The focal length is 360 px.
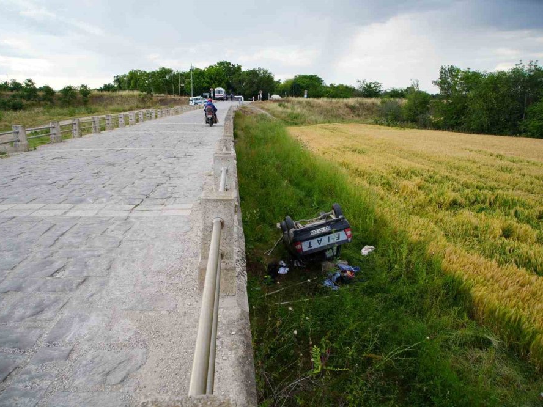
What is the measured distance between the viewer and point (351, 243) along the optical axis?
650cm

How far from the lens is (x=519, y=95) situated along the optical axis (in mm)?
43056

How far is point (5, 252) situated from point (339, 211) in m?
4.60

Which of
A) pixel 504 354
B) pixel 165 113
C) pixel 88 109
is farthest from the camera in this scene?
pixel 88 109

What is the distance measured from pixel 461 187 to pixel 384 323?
343 inches

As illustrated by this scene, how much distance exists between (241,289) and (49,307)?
1.79 m

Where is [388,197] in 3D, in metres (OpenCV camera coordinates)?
(3.01, -0.17, 9.25)

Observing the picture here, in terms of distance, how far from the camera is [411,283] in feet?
16.9

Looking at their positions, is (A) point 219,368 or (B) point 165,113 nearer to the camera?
(A) point 219,368

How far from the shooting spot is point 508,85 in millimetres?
43375

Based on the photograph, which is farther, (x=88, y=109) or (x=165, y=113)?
(x=88, y=109)

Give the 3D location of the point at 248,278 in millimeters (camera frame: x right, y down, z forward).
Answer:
(-326, 1056, 5021)

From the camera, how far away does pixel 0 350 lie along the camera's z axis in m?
2.73

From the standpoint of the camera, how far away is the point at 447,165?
15.5 m

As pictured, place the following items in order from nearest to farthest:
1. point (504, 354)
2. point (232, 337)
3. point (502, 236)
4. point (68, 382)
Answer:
point (68, 382) < point (232, 337) < point (504, 354) < point (502, 236)

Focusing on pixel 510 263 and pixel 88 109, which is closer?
pixel 510 263

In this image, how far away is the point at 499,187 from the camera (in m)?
11.5

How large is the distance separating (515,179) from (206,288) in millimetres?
13869

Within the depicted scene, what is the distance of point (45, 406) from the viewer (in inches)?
88.7

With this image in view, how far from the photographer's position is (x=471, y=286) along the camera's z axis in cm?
478

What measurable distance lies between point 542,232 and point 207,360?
27.3ft

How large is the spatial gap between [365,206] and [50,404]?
6.42 m

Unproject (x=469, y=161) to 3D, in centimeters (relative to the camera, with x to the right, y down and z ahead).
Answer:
(919, -198, 1679)
